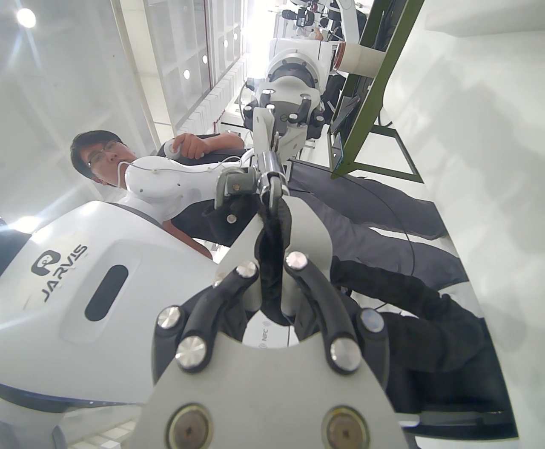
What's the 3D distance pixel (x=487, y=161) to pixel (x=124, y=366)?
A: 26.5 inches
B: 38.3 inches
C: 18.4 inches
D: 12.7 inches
C: 18.4 inches
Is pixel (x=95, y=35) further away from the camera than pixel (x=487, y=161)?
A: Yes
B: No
A: Yes
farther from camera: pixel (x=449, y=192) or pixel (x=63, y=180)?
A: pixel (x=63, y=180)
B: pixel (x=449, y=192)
A: pixel (x=63, y=180)
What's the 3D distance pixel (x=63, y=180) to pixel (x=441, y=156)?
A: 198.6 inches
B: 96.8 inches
A: 198.6 inches
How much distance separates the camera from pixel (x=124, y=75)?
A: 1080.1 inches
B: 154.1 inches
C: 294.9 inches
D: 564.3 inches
B: 154.1 inches
